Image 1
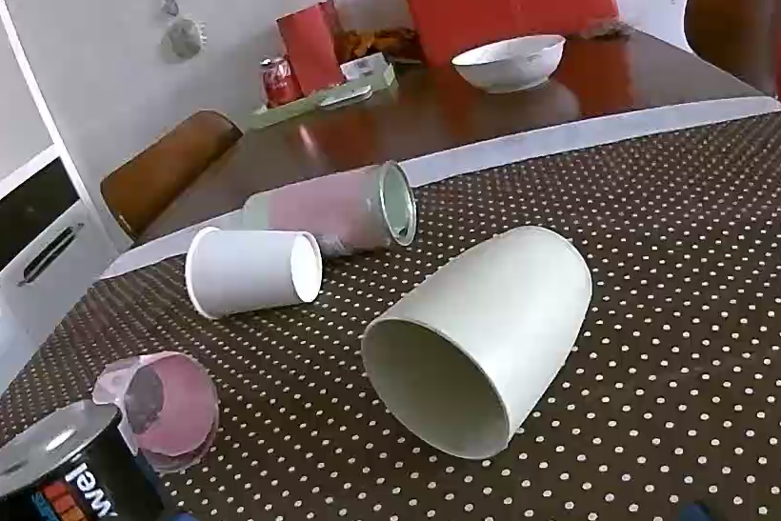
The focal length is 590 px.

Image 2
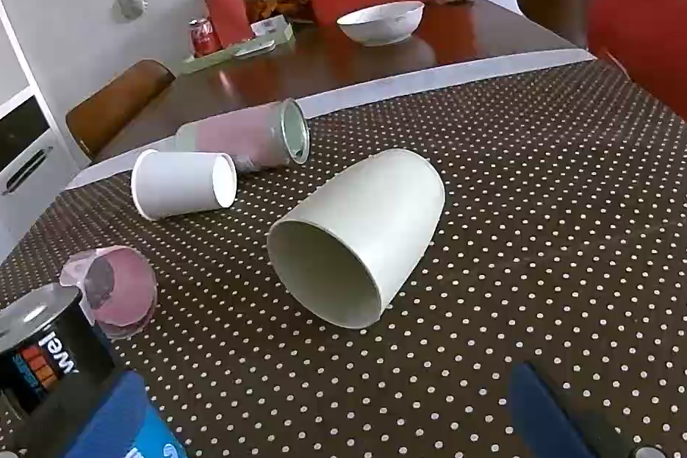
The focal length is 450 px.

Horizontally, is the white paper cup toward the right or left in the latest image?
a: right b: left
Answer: b: left
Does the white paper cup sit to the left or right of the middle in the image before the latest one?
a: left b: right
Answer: a: left
